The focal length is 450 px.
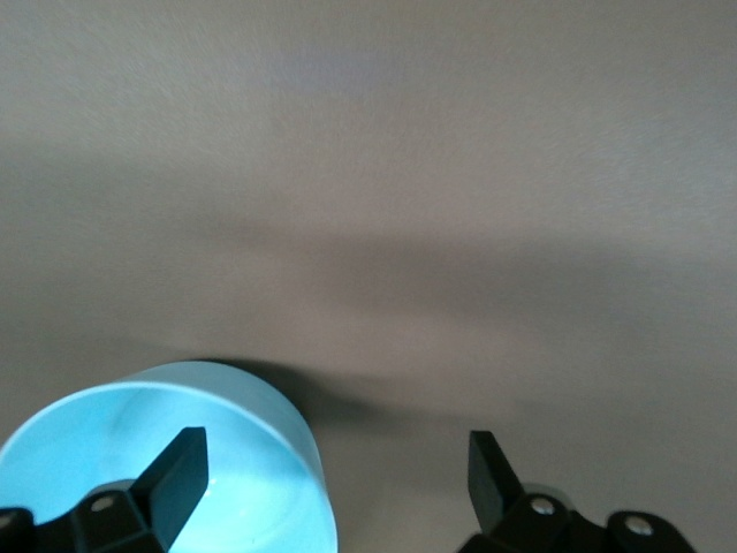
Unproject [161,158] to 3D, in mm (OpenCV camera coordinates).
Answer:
(-79, -45, 166)

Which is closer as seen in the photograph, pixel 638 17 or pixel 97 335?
pixel 638 17

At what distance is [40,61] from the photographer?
159mm

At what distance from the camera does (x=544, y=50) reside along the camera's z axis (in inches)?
6.19

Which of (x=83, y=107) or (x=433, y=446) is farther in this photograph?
(x=433, y=446)

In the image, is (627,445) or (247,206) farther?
(627,445)

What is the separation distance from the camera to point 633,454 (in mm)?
191

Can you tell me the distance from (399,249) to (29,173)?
0.144 m

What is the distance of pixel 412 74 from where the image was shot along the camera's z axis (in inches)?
6.27

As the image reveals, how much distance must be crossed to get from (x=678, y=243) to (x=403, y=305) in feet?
0.359

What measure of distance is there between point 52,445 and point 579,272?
0.682 feet

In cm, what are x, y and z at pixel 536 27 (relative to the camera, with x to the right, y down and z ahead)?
(5.8, -8.9, 15.6)

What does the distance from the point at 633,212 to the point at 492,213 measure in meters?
0.054

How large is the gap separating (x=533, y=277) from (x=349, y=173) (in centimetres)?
8.2

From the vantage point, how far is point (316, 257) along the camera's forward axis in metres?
0.174

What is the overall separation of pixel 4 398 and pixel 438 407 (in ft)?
0.602

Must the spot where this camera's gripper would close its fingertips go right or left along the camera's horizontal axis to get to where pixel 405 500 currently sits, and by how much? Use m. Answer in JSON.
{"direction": "right", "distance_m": 0.026}

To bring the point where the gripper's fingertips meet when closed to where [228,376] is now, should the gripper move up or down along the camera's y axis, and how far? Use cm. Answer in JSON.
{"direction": "up", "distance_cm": 2.3}

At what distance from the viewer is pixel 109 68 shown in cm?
16.0

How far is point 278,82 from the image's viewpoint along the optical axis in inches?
6.31

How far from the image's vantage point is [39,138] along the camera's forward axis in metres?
0.165

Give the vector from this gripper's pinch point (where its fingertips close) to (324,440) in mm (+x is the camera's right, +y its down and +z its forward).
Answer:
(-10, 10, 27)

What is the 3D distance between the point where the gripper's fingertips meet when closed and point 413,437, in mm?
40

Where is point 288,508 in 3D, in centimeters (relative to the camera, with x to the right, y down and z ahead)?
(-3.5, 9.8, 18.8)

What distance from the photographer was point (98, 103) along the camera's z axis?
0.162 metres
